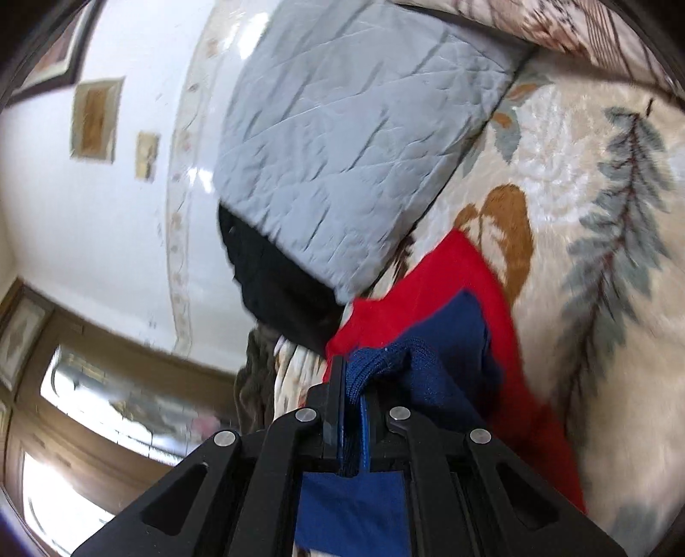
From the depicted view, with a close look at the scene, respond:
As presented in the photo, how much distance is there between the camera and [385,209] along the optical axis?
11.64 inches

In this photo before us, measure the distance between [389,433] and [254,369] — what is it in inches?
33.14

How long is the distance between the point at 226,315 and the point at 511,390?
3.882 feet

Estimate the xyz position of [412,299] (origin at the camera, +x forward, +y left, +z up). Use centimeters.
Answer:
(25.0, -6.2, -0.7)

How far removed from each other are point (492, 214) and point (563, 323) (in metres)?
0.115

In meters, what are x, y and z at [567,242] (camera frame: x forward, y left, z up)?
(0.120, -0.138, 0.031)

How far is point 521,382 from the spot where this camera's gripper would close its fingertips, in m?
0.109

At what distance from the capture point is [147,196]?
26.58 inches

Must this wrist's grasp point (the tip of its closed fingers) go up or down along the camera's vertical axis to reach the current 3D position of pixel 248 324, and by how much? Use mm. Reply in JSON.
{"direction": "down", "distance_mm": 114}

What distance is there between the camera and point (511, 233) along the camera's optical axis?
0.170 meters

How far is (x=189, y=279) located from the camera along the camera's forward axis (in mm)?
948

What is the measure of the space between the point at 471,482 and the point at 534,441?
95 millimetres

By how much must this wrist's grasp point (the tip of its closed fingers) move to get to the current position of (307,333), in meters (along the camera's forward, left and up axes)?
(0.319, 0.070, -0.035)

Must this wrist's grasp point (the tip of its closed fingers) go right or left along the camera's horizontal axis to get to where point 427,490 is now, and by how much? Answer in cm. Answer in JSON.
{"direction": "right", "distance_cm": 1.7}

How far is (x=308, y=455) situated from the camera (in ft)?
0.213

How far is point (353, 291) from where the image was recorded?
1.271ft

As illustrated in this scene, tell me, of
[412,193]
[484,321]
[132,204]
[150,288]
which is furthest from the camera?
[150,288]

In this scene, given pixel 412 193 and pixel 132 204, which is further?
pixel 132 204

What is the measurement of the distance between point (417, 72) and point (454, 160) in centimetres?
10.9

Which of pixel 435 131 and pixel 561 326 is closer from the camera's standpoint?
pixel 561 326

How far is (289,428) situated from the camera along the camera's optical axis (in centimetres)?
7.0

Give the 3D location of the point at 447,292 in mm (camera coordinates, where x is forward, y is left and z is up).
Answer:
(199, -80, 0)

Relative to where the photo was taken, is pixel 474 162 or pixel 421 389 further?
pixel 474 162

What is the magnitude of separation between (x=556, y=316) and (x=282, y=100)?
0.386 metres

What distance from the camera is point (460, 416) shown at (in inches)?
3.92

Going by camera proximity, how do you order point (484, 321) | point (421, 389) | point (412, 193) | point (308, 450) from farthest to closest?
point (412, 193)
point (484, 321)
point (421, 389)
point (308, 450)

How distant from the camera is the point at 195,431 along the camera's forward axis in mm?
1005
